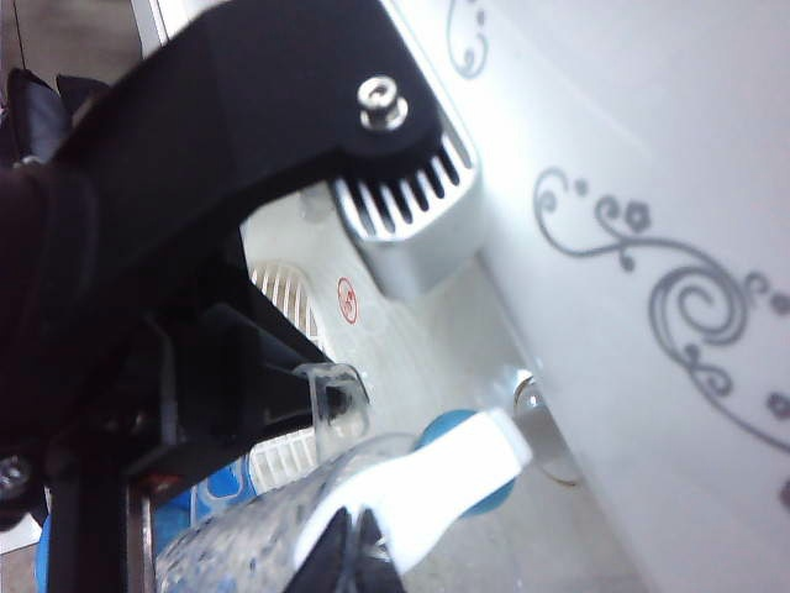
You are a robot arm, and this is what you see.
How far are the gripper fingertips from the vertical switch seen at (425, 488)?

18 mm

